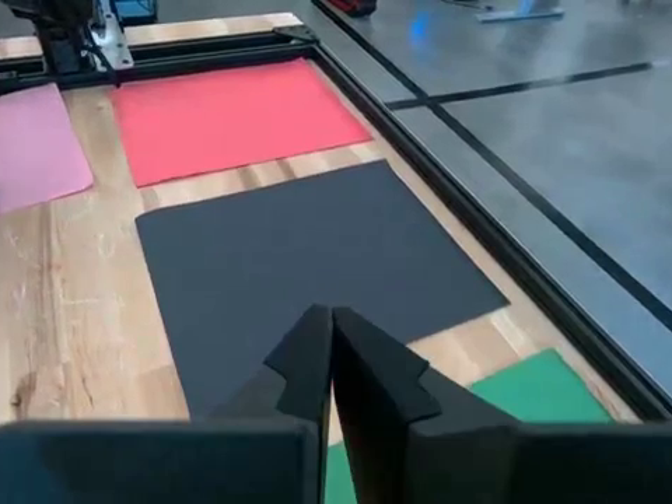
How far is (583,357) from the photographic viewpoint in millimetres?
414

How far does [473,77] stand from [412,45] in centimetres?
44.0

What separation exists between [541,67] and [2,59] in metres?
2.792

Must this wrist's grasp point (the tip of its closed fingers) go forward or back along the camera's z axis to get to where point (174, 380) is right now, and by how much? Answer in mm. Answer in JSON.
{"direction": "forward", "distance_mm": 233}

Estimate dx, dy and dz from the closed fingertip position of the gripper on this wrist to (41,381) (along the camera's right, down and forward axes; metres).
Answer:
(-0.224, 0.080, 0.214)

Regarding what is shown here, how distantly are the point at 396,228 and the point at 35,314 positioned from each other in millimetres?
354

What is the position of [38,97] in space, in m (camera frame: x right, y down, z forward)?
(-0.405, -0.211, 0.578)

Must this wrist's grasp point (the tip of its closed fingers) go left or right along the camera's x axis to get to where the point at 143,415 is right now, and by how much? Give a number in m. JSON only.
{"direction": "left", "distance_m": 0.142}

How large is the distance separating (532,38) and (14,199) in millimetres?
3265

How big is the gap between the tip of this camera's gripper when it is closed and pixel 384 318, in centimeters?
30.7

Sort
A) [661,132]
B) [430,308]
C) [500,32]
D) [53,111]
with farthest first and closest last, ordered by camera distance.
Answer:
1. [500,32]
2. [661,132]
3. [53,111]
4. [430,308]

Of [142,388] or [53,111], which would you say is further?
[53,111]

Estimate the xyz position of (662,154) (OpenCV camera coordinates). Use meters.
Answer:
(1.498, -0.449, 2.223)

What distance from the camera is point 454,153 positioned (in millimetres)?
2003

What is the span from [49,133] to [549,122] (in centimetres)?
228.9

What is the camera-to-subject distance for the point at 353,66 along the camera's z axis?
7.958 feet

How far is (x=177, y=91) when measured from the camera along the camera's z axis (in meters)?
0.625

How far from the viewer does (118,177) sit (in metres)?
0.491

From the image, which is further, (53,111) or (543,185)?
(543,185)

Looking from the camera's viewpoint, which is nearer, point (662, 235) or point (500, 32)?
point (662, 235)

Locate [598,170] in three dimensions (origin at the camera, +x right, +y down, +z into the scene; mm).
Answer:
(1134, -356, 2073)

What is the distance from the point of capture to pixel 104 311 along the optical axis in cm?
37.3

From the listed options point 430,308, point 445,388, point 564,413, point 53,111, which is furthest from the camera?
point 53,111

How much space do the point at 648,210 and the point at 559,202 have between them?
0.370 m

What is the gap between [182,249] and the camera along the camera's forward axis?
432 mm

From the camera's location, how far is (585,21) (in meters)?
3.311

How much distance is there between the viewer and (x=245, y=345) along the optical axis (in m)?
0.373
